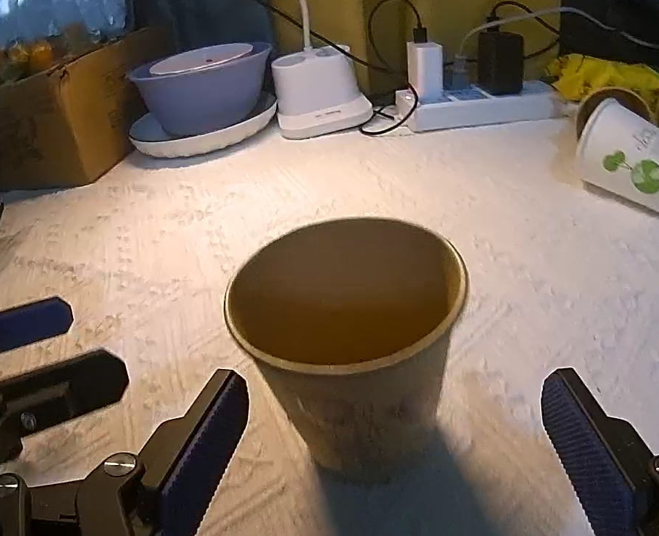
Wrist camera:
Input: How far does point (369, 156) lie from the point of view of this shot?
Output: About 39.7 centimetres
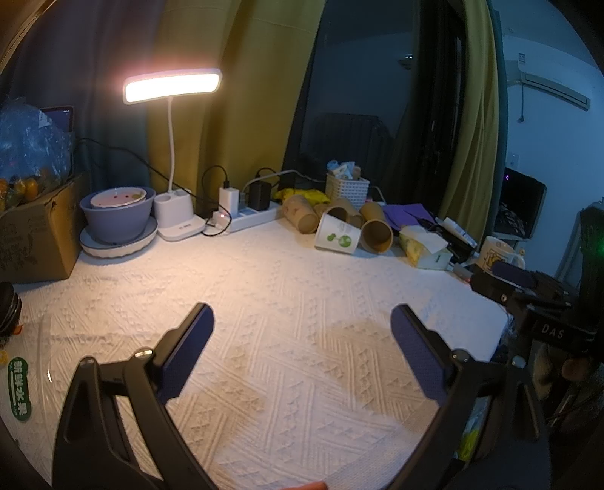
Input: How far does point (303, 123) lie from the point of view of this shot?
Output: About 60.0 centimetres
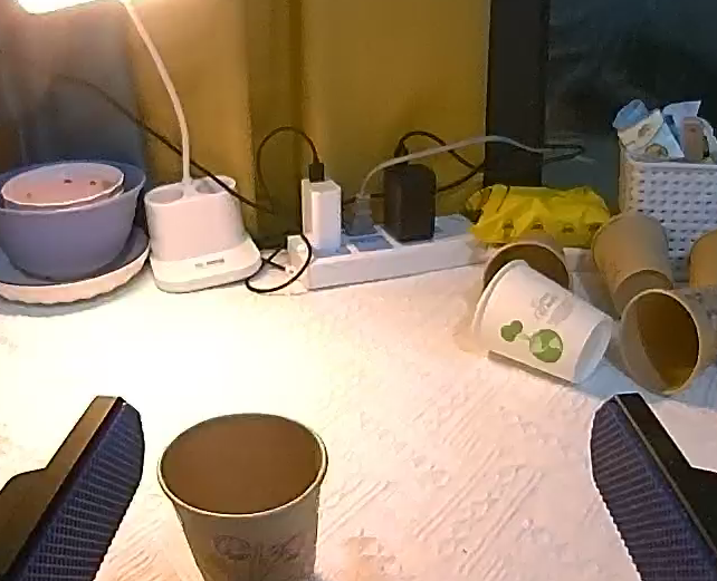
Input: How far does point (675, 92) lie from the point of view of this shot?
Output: About 72.2 centimetres
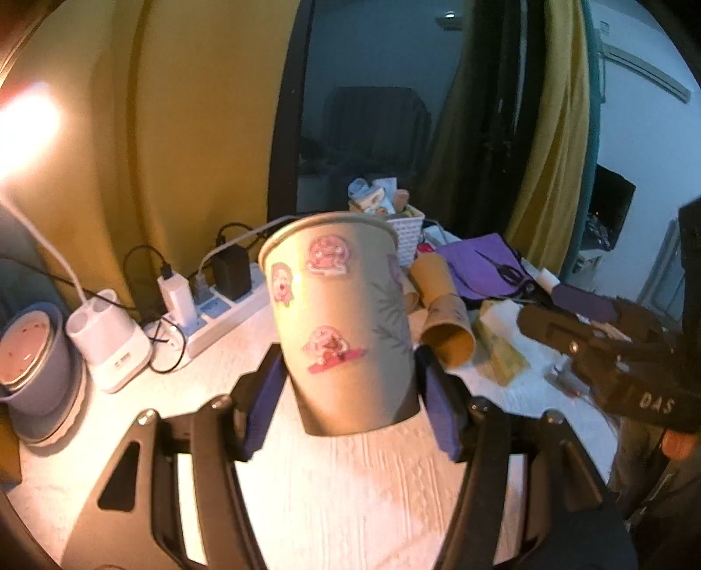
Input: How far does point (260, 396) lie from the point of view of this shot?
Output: About 8.2 centimetres
